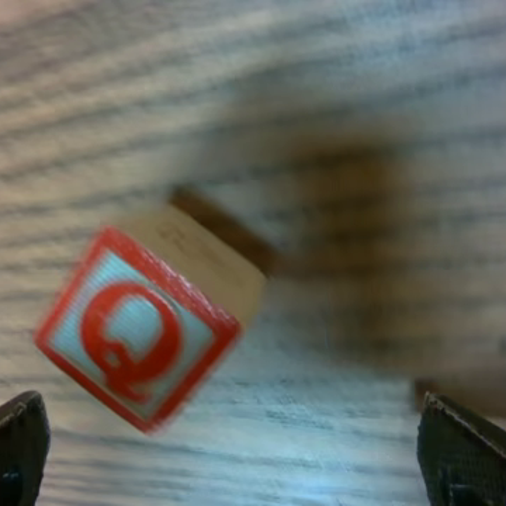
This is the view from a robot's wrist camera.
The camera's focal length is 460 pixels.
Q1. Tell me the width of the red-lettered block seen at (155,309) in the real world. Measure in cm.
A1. 2.9

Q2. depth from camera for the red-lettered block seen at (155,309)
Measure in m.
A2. 0.077

